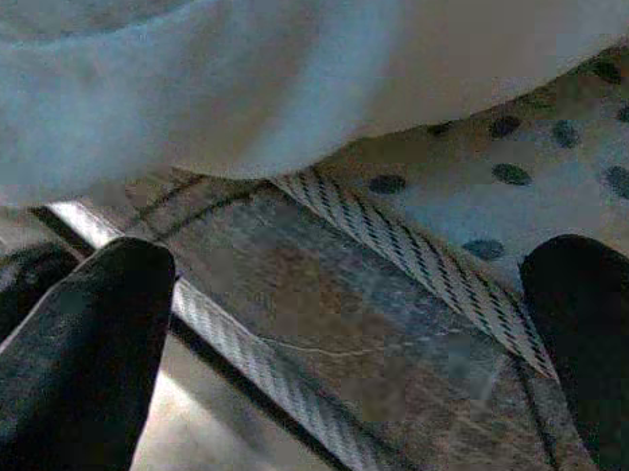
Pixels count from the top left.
**How far away from the viewer does the surface at (x=98, y=361) sit (cm)? Use a full sentence.**
In camera coordinates, the surface at (x=98, y=361) has a depth of 6.7 centimetres.

**Report the depth value at the surface at (x=267, y=197). (Unit: cm) Use a full sentence.**
The range from the camera to the surface at (x=267, y=197) is 11.7 centimetres.

**Which lies at the greater depth: the surface at (x=446, y=345) or the surface at (x=31, y=355)? Use a full sentence.**
Between the surface at (x=446, y=345) and the surface at (x=31, y=355), the object deeper in the scene is the surface at (x=446, y=345).

